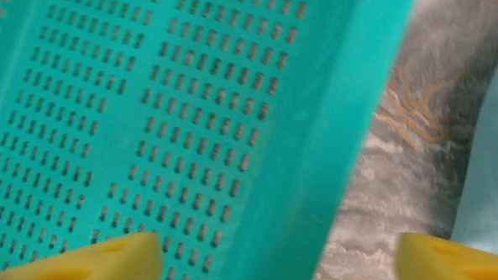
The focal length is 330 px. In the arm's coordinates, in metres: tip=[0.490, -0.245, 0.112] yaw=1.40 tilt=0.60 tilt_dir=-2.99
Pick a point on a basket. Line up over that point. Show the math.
Basket: at (195, 71)
Going straight down, the gripper lands at: (277, 251)
Offset right in the image ≈ -0.068 m
Offset up in the image ≈ 0.080 m
Image right, in the arm's axes = (cos(yaw), sin(yaw)) = (cos(1.40), sin(1.40)) = (0.170, 0.985)
Image up, in the arm's axes = (-sin(yaw), cos(yaw)) = (-0.985, 0.170)
Move = offset right × image right + offset up × image up = -0.068 × (0.170, 0.985) + 0.080 × (-0.985, 0.170) = (-0.090, -0.053) m
New position = tip + move = (0.490, -0.245) + (-0.090, -0.053) = (0.400, -0.298) m
Length of the move = √((-0.090)² + (-0.053)²) = 0.104 m
Lined up before the move (within 0.02 m)? 0.104 ≥ 0.02, so no
